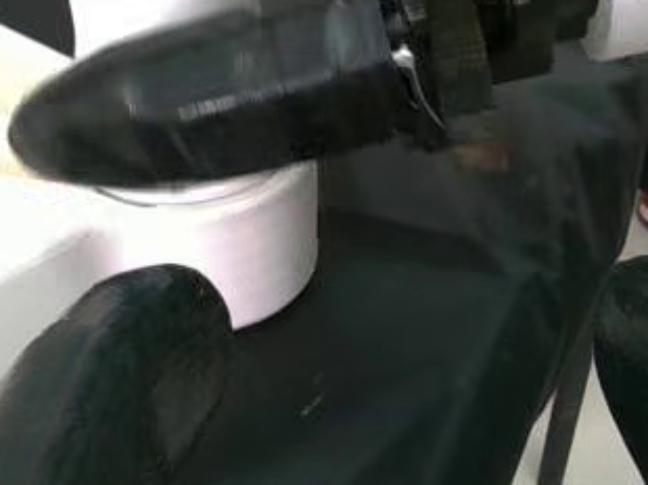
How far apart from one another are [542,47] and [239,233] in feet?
0.25

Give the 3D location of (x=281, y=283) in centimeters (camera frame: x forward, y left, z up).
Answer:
(20.6, 1.0, -1.0)

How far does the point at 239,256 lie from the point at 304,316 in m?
0.03

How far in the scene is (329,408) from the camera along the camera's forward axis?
0.19 meters

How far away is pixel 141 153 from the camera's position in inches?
5.56

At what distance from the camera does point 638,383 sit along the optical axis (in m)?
0.09

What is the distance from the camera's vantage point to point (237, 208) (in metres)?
0.17

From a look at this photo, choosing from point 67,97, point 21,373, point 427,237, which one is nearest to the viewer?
point 21,373

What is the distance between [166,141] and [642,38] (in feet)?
0.25

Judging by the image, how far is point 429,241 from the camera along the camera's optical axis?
23.7 centimetres

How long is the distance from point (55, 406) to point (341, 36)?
74 mm

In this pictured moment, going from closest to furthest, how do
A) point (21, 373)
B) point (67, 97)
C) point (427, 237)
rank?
point (21, 373) < point (67, 97) < point (427, 237)

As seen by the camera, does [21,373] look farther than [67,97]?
No

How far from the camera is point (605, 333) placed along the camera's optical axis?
0.09 metres

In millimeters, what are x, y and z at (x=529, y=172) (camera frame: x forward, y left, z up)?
(261, -64, 22)

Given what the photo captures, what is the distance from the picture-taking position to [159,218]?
6.76 inches

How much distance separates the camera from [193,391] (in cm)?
9.1

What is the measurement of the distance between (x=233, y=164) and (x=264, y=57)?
23mm

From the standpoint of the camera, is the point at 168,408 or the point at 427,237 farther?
the point at 427,237

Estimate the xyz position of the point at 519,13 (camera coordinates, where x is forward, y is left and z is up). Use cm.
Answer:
(12.6, -2.9, 3.4)

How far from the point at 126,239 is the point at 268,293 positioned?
0.142 feet

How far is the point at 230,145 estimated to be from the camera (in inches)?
5.35

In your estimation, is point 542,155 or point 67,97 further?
point 542,155
